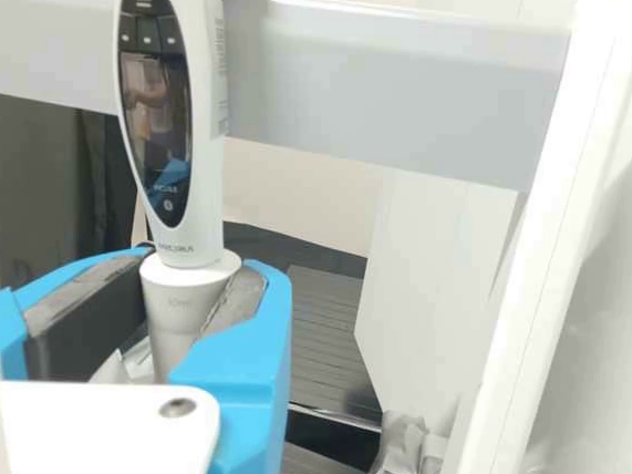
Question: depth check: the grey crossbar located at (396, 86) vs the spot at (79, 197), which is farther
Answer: The spot at (79, 197)

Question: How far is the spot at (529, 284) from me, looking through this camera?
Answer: ~15.8 cm

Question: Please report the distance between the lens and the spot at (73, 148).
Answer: ~110.3 cm

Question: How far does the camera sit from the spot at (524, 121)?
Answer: ~15.2 cm

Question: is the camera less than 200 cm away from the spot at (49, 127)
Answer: Yep

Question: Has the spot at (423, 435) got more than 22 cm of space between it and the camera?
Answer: Yep

